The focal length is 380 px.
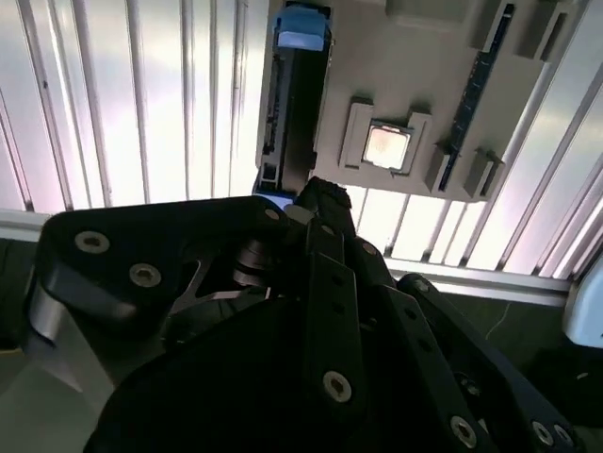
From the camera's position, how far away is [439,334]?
10.7 centimetres

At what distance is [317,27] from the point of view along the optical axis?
13.4 cm

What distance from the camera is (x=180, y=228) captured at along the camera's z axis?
89 mm

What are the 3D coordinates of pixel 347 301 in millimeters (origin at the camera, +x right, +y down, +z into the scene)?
(11, 18, 88)

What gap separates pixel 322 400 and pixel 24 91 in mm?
368

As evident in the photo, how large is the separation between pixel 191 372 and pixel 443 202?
33.0 cm

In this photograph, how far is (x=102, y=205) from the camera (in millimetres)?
366

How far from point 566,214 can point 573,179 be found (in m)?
0.037

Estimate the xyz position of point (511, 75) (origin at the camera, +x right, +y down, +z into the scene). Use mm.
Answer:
(160, -113, 280)

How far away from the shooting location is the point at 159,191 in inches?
13.96

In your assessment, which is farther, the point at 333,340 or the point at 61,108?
the point at 61,108

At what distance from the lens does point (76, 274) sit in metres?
0.066

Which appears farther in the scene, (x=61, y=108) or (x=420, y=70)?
(x=61, y=108)

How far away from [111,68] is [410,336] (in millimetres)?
313

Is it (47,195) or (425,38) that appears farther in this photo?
(47,195)

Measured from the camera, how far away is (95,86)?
0.999 feet

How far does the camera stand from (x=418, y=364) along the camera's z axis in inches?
3.01
